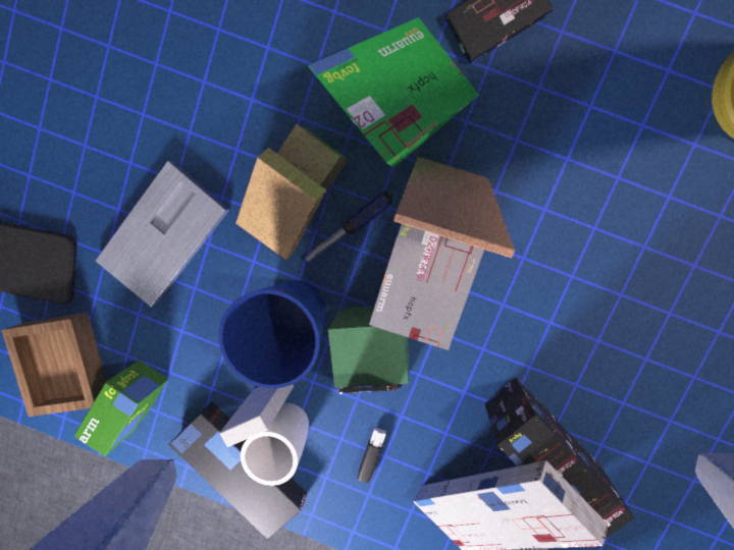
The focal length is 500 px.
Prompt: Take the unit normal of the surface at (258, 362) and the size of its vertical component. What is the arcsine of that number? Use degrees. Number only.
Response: 7

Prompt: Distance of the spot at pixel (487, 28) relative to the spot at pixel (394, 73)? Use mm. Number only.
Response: 96

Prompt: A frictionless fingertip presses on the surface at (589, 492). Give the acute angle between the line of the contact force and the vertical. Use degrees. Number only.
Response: 0

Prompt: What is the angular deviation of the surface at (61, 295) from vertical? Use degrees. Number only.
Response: 89

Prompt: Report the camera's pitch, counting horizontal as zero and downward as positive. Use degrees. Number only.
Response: 78

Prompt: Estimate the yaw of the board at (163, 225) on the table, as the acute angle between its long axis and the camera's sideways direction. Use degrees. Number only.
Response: 50

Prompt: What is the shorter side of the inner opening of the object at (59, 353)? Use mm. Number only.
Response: 57

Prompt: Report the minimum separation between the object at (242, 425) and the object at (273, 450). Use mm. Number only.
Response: 7

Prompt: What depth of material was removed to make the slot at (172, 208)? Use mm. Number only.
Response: 5

